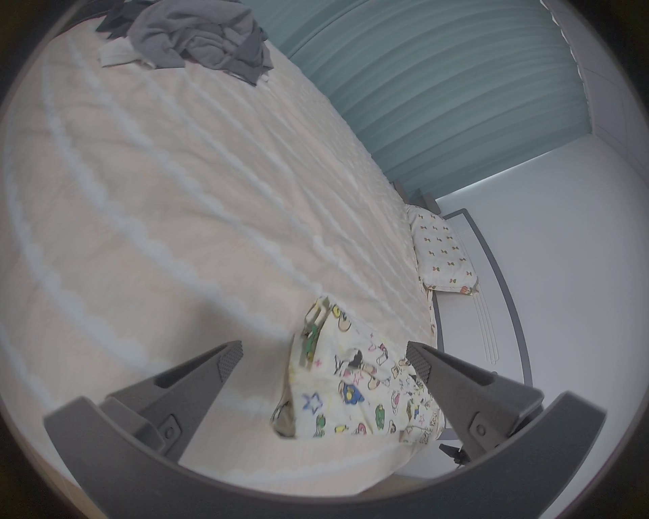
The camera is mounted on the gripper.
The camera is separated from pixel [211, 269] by 0.15 m.
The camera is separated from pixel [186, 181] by 0.14 m.
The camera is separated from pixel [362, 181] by 0.60 m.
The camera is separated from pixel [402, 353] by 0.36 m.
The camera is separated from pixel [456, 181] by 1.31 m.
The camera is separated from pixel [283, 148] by 0.30 m.
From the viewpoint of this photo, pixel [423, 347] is 0.08 m away.
